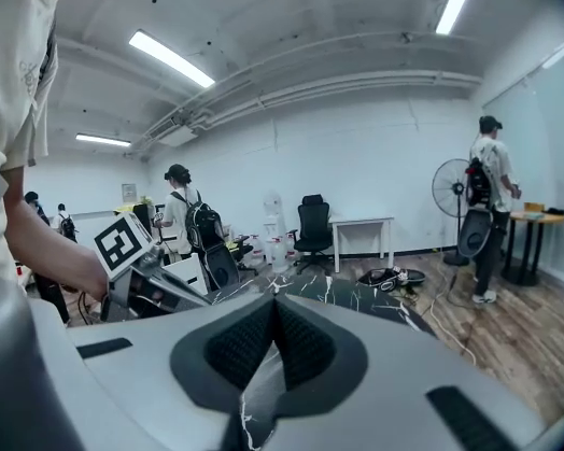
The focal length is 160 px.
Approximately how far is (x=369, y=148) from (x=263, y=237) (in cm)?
244.0

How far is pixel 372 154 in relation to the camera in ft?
7.400

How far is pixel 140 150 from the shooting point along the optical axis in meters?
3.350

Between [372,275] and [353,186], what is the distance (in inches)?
54.08

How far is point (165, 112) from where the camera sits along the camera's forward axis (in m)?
2.620

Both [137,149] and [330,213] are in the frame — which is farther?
[137,149]

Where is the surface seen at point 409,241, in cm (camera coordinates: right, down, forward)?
(205.7, 27.6, 226.1)

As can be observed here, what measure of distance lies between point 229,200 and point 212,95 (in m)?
2.135

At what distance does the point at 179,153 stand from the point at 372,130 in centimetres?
447.2

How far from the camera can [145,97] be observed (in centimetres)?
197.9

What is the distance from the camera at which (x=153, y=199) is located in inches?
169.23

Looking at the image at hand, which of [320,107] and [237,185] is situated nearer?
[320,107]

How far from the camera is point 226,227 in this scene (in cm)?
317.1

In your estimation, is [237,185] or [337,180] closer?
[337,180]

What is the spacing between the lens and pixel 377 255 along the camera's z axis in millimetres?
2451

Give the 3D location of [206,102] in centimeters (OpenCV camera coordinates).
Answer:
(-144.2, -235.7, 246.3)

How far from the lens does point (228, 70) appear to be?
2.123 m
